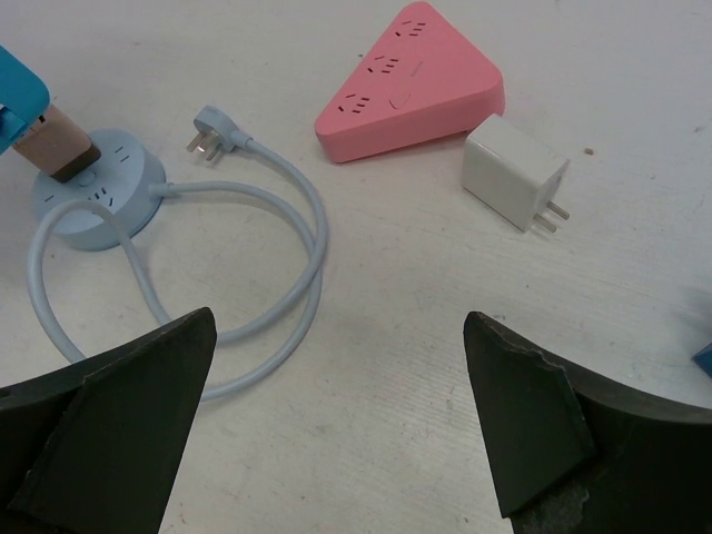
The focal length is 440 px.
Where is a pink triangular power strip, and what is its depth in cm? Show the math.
Location: (424, 86)
Edges: (362, 157), (469, 42)
Apparent size = √((469 - 362)² + (157 - 42)²) = 157 px
Real size ≈ 11.1 cm
Depth = focal length × real size / apparent size = 440 × 11.1 / 157 = 31.1 cm
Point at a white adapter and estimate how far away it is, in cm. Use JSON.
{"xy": [513, 171], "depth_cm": 25.2}
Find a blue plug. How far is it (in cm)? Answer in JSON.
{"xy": [23, 91], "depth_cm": 25.2}
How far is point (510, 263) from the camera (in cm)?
28.5
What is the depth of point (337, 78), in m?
0.379
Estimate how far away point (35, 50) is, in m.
0.479
